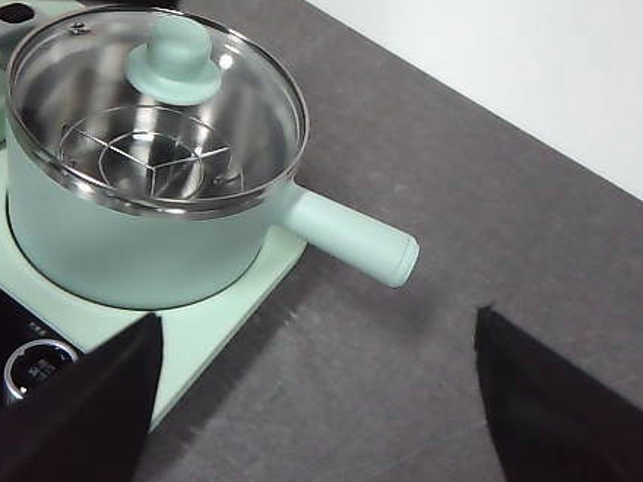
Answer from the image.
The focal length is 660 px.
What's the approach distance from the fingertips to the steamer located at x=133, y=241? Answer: 18.1 centimeters along the approach axis.
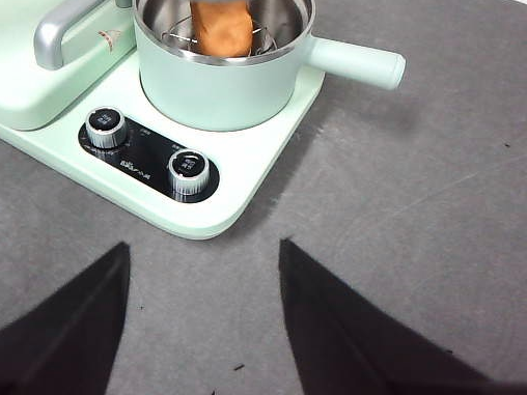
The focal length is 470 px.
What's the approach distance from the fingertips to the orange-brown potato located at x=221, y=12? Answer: 30.6 centimeters along the approach axis.
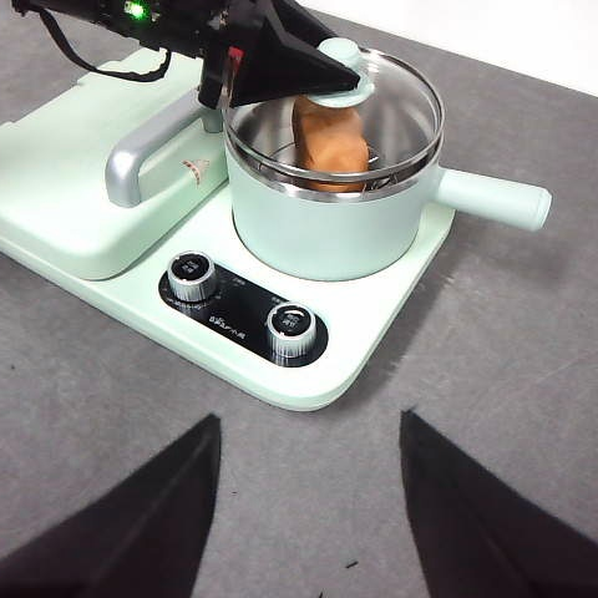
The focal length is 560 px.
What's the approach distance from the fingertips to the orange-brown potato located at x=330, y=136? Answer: 30.6 centimeters along the approach axis.
